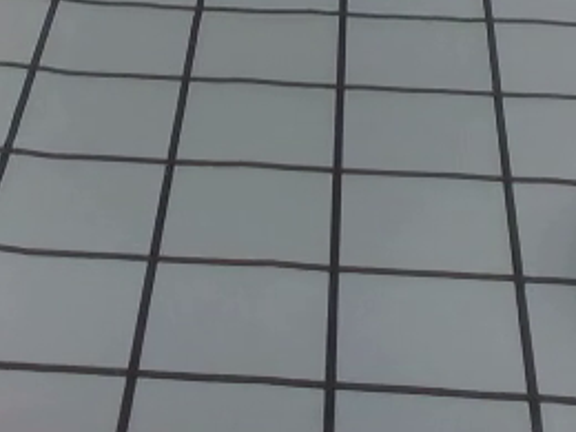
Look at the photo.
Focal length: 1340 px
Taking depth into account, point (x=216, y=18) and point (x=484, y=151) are 11.0 centimeters apart.
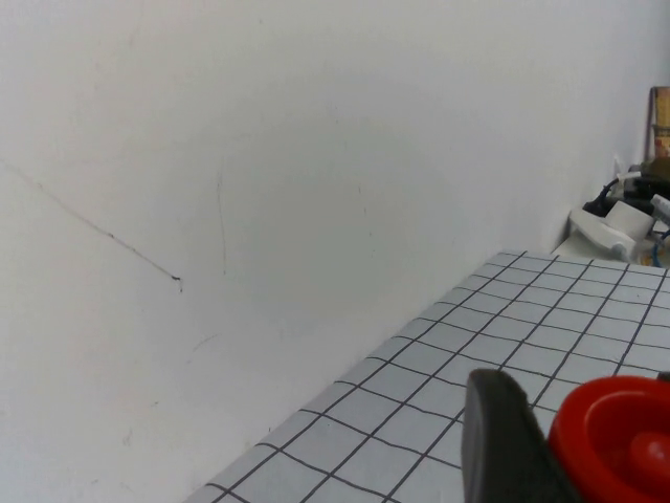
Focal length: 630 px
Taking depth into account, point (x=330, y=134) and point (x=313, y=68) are 4.5 centimeters apart.
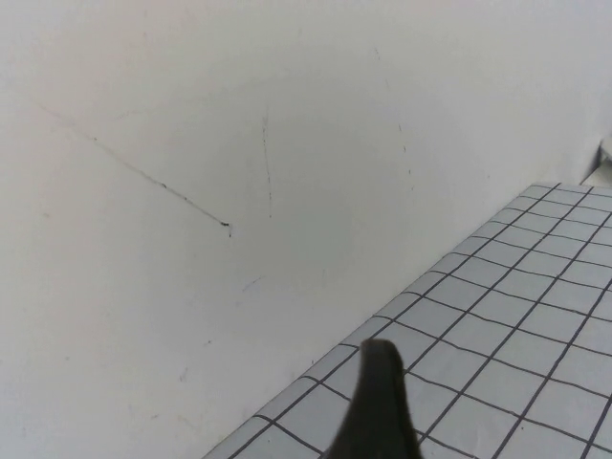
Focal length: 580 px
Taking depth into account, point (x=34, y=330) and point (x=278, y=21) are 18.5 centimeters apart.
